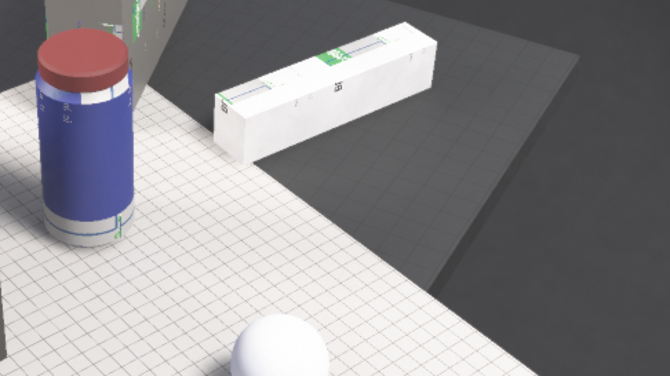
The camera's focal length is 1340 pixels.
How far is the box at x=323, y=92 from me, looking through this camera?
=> 38.8 inches.
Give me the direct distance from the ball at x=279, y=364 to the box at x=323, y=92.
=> 11.5 inches.
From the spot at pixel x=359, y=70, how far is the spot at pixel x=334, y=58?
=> 0.9 inches.
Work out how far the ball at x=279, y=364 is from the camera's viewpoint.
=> 29.4 inches.
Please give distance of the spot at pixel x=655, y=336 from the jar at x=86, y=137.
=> 62.2 inches.
